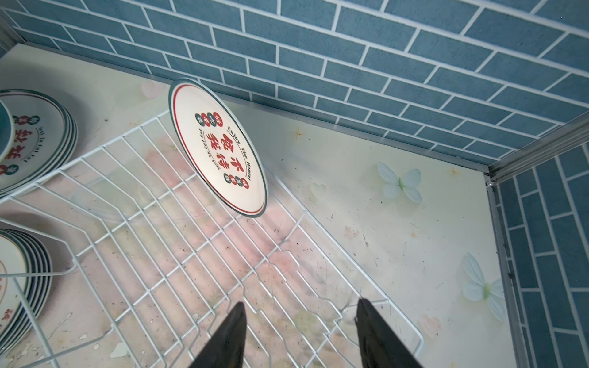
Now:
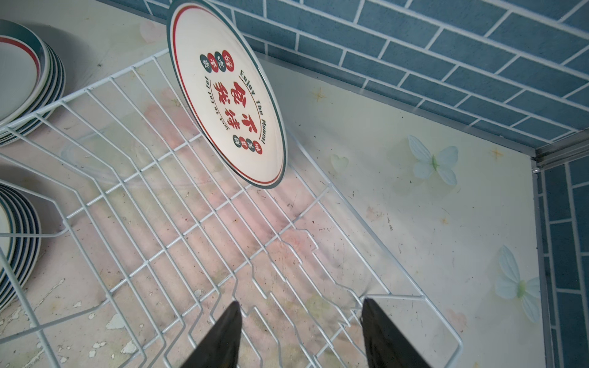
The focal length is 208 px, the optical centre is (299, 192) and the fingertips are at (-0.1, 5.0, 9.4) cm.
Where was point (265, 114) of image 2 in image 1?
[249, 158]
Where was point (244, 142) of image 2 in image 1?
[233, 179]
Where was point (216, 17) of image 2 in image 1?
[205, 92]
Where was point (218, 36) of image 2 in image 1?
[208, 103]
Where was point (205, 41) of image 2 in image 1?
[199, 106]
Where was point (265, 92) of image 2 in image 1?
[248, 143]
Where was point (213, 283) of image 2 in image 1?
[209, 306]
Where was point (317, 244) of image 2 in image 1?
[300, 264]
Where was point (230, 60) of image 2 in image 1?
[219, 119]
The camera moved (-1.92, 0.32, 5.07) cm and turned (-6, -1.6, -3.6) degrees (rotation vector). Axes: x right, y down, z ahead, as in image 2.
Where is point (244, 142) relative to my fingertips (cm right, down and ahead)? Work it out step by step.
In image 1: (233, 179)
Lens distortion: small, but non-square pixels can throw off triangulation
Depth by eye ≈ 29.4 cm
Right of the camera ≈ -7.8 cm
Down from the camera ≈ -6.6 cm
From the fingertips = (right, down, depth) − fingertips = (-7.8, -6.6, 29.4) − (-0.1, 5.0, 9.4) = (-7.7, -11.6, 20.0) cm
Would the fingertips close on that exact spot? no
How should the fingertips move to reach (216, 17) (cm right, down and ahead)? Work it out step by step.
In image 1: (205, 92)
Lens distortion: small
Without the rotation = (205, 92) rotated by (6, 1.6, 3.6) degrees = (214, 59)
Disparity in y = 59 − 17 = 42 px
Pixels from centre = 59 − 192 = -133 px
Depth = (focal length × move down − pixels from centre × move ahead) ÷ disparity = (208 × 0.32 − (-133) × 5.07) ÷ 42 = (66.56 − (-674.31)) ÷ 42 = 740.87 ÷ 42 = 17.6 cm
Right of the camera ≈ -7.0 cm
Down from the camera ≈ -13.9 cm
From the fingertips = (right, down, depth) − fingertips = (-7.0, -13.9, 17.6) − (-0.1, 5.0, 9.4) = (-6.9, -18.9, 8.2) cm
Would the fingertips close on that exact spot? no
